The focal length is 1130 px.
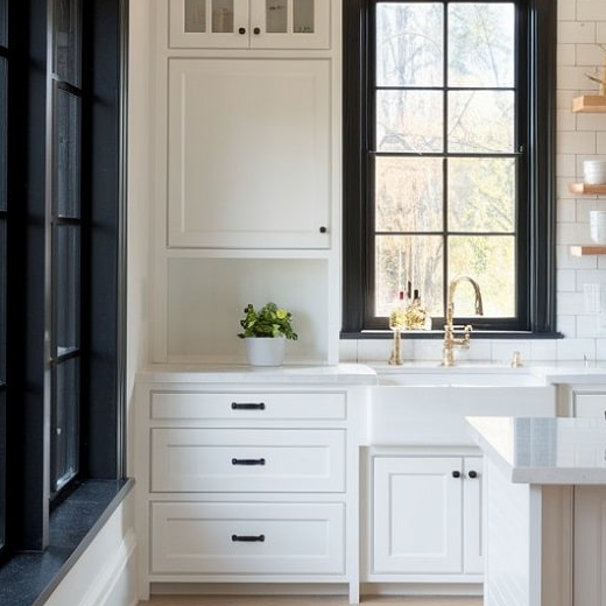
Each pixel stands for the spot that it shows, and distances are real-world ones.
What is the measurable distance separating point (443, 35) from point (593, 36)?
2.15 ft

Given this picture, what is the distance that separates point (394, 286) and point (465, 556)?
1241 mm

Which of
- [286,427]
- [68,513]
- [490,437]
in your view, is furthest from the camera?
[286,427]

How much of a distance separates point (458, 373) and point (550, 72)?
4.63ft

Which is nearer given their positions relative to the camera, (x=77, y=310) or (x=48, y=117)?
(x=48, y=117)

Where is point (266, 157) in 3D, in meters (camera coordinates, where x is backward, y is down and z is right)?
(-4.68, -0.60, -0.15)

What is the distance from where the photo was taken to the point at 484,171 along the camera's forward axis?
5.06 m

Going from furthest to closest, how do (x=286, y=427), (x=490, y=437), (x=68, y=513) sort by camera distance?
(x=286, y=427), (x=68, y=513), (x=490, y=437)

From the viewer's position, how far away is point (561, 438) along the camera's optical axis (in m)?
2.96

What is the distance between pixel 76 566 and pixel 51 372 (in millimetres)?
596

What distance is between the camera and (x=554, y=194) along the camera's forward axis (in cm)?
497

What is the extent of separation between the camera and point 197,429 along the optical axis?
14.6 feet

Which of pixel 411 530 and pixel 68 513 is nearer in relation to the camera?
pixel 68 513

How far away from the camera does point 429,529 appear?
4508 millimetres

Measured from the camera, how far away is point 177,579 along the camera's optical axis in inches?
177

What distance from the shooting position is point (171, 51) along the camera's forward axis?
15.3ft

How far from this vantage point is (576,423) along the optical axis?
3.25 m

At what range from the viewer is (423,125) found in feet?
16.6

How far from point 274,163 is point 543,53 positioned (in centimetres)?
132

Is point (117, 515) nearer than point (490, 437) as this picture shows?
No

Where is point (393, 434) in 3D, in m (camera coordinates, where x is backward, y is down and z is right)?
(-4.46, 0.51, 0.35)

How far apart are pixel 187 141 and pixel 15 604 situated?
2.46 m

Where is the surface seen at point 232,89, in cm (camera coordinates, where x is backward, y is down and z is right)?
(-467, -89, -29)
